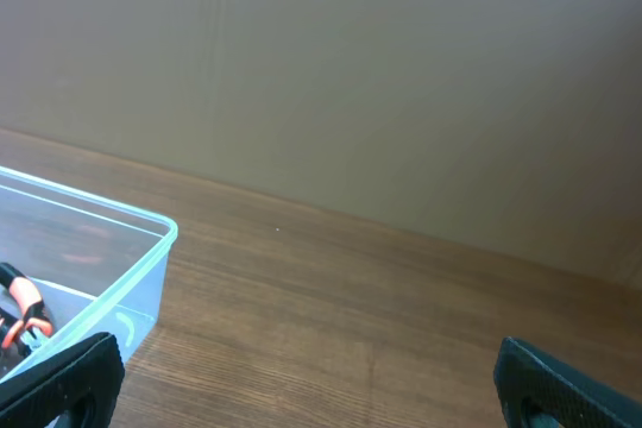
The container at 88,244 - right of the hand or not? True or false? false
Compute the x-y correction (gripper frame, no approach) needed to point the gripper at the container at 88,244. left: 19.0 centimetres, down: 9.0 centimetres
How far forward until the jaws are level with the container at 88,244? roughly 21.5 centimetres
